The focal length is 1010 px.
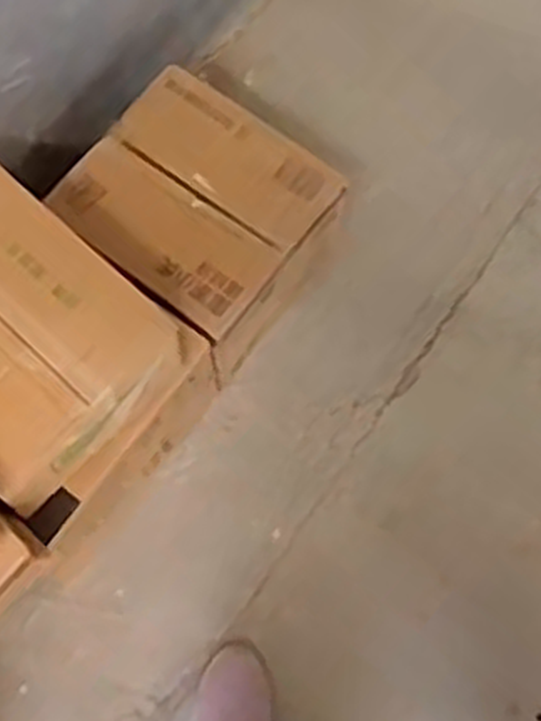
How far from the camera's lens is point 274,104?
5.456 ft

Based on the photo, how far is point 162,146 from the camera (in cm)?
134.6

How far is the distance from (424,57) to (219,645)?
100.0 centimetres

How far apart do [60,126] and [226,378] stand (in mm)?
435

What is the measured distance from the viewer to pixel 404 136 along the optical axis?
171.1 cm

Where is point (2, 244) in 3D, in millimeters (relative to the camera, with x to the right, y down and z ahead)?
(-305, -132, 1126)

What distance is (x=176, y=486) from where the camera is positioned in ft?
4.696

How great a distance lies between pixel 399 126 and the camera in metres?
1.710

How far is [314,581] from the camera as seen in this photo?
1.417m

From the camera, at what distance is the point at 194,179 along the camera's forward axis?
1340 millimetres

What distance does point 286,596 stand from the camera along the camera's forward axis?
141.2 centimetres

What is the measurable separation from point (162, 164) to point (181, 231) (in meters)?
0.108

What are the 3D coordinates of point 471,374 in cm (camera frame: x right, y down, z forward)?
(29.0, 1.6, 150.1)

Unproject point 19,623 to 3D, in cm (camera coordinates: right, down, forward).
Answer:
(-32.5, 33.3, 134.3)

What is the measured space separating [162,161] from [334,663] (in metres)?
0.699

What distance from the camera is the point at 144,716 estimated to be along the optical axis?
4.416 feet

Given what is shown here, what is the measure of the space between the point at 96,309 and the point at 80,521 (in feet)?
1.285
